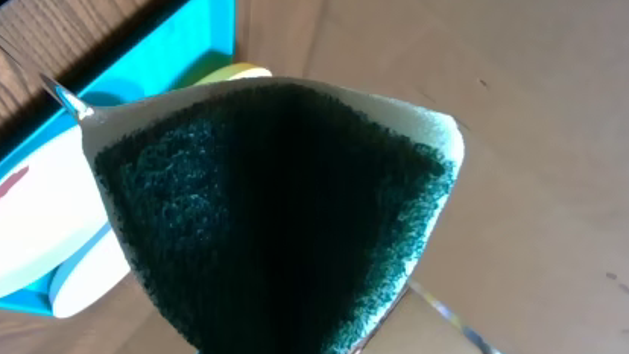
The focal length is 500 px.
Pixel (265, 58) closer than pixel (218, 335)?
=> no
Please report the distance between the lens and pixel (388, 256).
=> about 7.5 centimetres
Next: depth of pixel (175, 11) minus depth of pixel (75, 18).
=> about 6.5 centimetres
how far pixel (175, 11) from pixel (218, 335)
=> about 30.8 centimetres
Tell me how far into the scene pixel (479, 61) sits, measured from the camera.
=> about 55.6 centimetres
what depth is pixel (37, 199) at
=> about 35.8 centimetres
